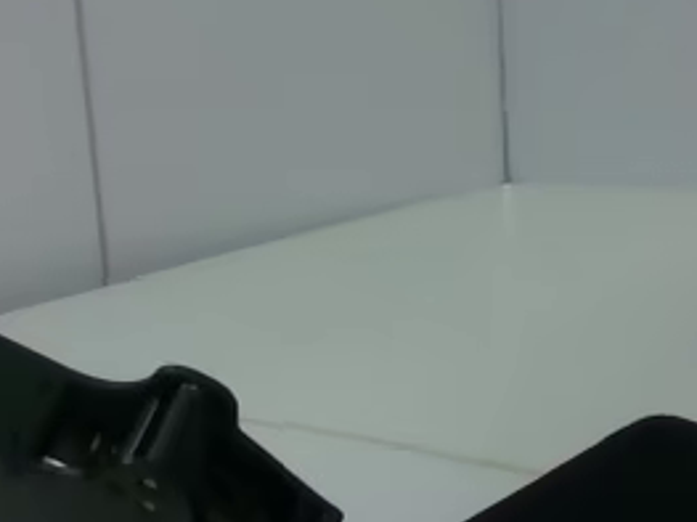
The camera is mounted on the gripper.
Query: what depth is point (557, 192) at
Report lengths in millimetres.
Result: About 1251 millimetres.
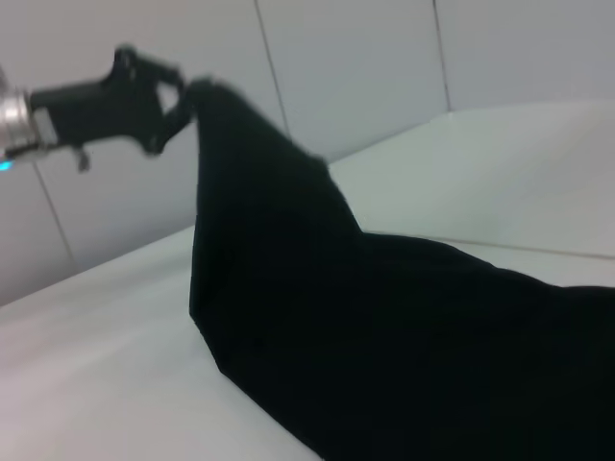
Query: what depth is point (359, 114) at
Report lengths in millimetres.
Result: About 1084 millimetres.
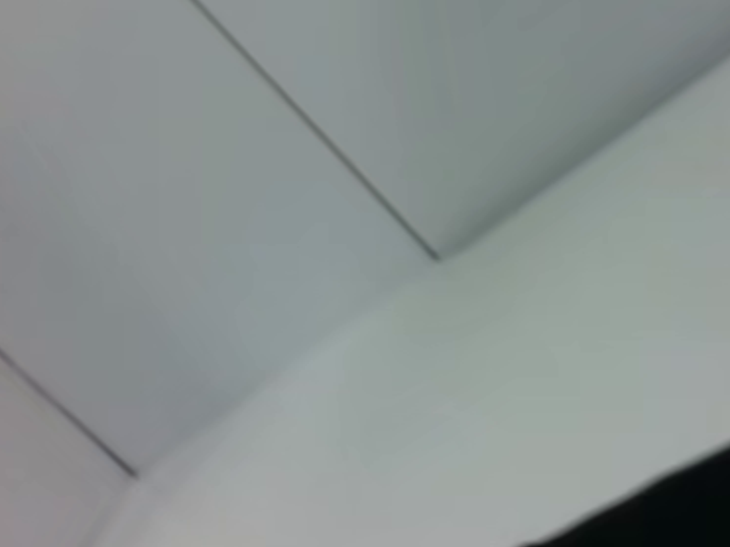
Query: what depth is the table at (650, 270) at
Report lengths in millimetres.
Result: About 656 millimetres.
